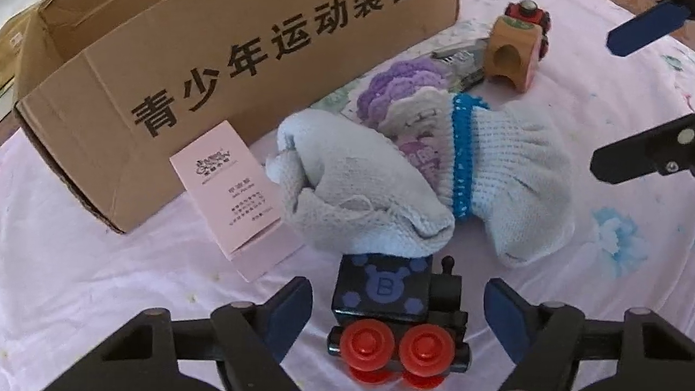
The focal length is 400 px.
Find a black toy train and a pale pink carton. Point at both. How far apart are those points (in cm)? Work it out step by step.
Black toy train: at (400, 317), depth ≈ 13.8 cm
Pale pink carton: at (224, 179), depth ≈ 17.6 cm
Offset across the image ≈ 9.7 cm
Depth offset = 17.6 − 13.8 = 3.8 cm
Straight-line distance = √(offset across the image² + depth offset²) = √(9.7² + 3.8²) = 10.4 cm
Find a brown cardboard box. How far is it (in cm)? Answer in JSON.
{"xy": [218, 20], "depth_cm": 16.4}
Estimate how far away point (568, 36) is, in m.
0.284
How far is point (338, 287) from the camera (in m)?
0.144
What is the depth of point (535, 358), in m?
0.072
